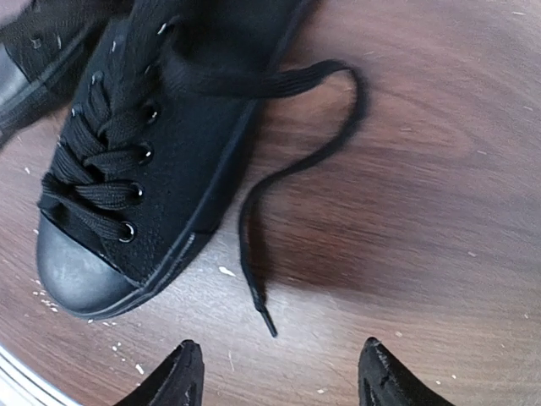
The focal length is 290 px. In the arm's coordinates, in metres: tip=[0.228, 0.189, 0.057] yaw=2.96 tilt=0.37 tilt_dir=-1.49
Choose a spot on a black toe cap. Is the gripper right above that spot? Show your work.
Black toe cap: pixel (76, 277)
Spot straight below the gripper: (289, 300)
Gap right in the picture ≈ -0.097 m
Gap up in the picture ≈ 0.020 m
Picture right, in the arm's axes = (cos(yaw), sin(yaw)) = (cos(2.96), sin(2.96)) = (-0.984, 0.181)
Picture up, in the arm's axes = (-sin(yaw), cos(yaw)) = (-0.181, -0.984)
Move = gap right · picture right + gap up · picture up = -0.097 · (-0.984, 0.181) + 0.020 · (-0.181, -0.984) = (0.092, -0.037) m
New position = tip + move = (0.228, 0.189) + (0.092, -0.037) = (0.320, 0.152) m
Length of the move = √(0.092² + (-0.037)²) = 0.099 m
Lined up (within 0.02 m)? 0.099 ≥ 0.02, so no
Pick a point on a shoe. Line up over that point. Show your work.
Shoe: pixel (144, 178)
Spot straight below the gripper: (289, 300)
Gap right in the picture ≈ -0.052 m
Gap up in the picture ≈ 0.064 m
Picture right, in the arm's axes = (cos(yaw), sin(yaw)) = (cos(2.96), sin(2.96)) = (-0.984, 0.181)
Picture up, in the arm's axes = (-sin(yaw), cos(yaw)) = (-0.181, -0.984)
Move = gap right · picture right + gap up · picture up = -0.052 · (-0.984, 0.181) + 0.064 · (-0.181, -0.984) = (0.040, -0.072) m
New position = tip + move = (0.228, 0.189) + (0.040, -0.072) = (0.268, 0.117) m
Length of the move = √(0.040² + (-0.072)²) = 0.082 m
Already lined up (within 0.02 m)? 0.082 ≥ 0.02, so no
